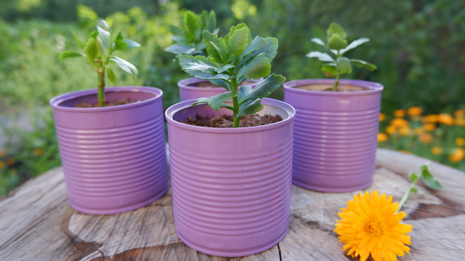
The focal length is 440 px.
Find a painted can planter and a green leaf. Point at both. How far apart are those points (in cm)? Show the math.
Painted can planter: at (231, 180), depth ≈ 34.7 cm
Green leaf: at (264, 87), depth ≈ 34.9 cm
Offset in the image plane ≈ 7.8 cm
Depth offset = 34.9 - 34.7 = 0.2 cm
Distance = √(offset in the image plane² + depth offset²) = √(7.8² + 0.2²) = 7.8 cm
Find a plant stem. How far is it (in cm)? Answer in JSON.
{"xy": [235, 104], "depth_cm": 35.8}
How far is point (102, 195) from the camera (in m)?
0.43
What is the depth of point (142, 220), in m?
0.43
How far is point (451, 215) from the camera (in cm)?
43.4
